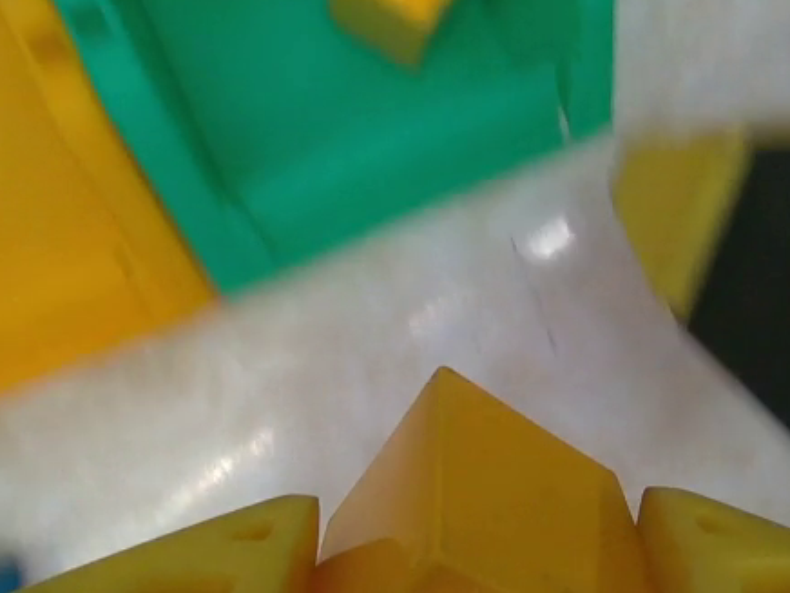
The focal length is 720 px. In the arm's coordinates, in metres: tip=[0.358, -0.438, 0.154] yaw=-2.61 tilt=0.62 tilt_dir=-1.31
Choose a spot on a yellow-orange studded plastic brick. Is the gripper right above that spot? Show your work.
Yellow-orange studded plastic brick: at (482, 485)
Going straight down, the gripper lands at: (476, 532)
Offset right in the image ≈ -0.002 m
Offset up in the image ≈ 0.008 m
Image right, in the arm's axes = (cos(yaw), sin(yaw)) = (cos(-2.61), sin(-2.61)) = (-0.862, -0.507)
Image up, in the arm's axes = (-sin(yaw), cos(yaw)) = (0.507, -0.862)
Move = offset right · image right + offset up · image up = -0.002 · (-0.862, -0.507) + 0.008 · (0.507, -0.862) = (0.006, -0.006) m
Target = tip + move = (0.358, -0.438) + (0.006, -0.006) = (0.364, -0.444) m
Length of the move = √(0.006² + (-0.006)²) = 0.008 m
Lined up (within 0.02 m)? 0.008 < 0.02, so yes
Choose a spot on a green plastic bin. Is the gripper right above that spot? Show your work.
Green plastic bin: at (356, 176)
Going straight down, the gripper lands at: (476, 532)
Offset right in the image ≈ -0.015 m
Offset up in the image ≈ 0.070 m
Image right, in the arm's axes = (cos(yaw), sin(yaw)) = (cos(-2.61), sin(-2.61)) = (-0.862, -0.507)
Image up, in the arm's axes = (-sin(yaw), cos(yaw)) = (0.507, -0.862)
Move = offset right · image right + offset up · image up = -0.015 · (-0.862, -0.507) + 0.070 · (0.507, -0.862) = (0.048, -0.053) m
Target = tip + move = (0.358, -0.438) + (0.048, -0.053) = (0.406, -0.491) m
Length of the move = √(0.048² + (-0.053)²) = 0.072 m
Lined up (within 0.02 m)? 0.072 ≥ 0.02, so no
